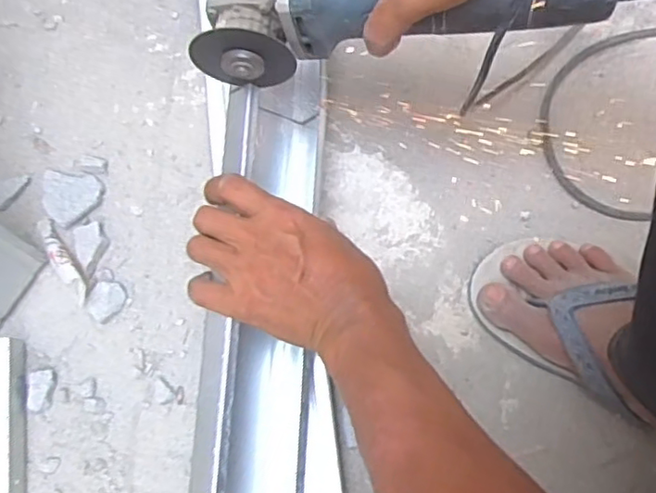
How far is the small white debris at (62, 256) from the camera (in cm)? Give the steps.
Edge pixels: (37, 222), (86, 299)
Real size ≈ 7.6 cm
Size in the image = √((86 − 37)² + (299 − 222)²) = 91 px
Focal length ≈ 620 px
Distance = focal length × real size / size in the image = 620 × 7.6 / 91 = 51.8 cm
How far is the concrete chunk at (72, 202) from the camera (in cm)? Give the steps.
Edge pixels: (41, 199), (102, 199)
Real size ≈ 5.3 cm
Size in the image = 102 − 41 = 61 px
Distance = focal length × real size / size in the image = 620 × 5.3 / 61 = 53.9 cm
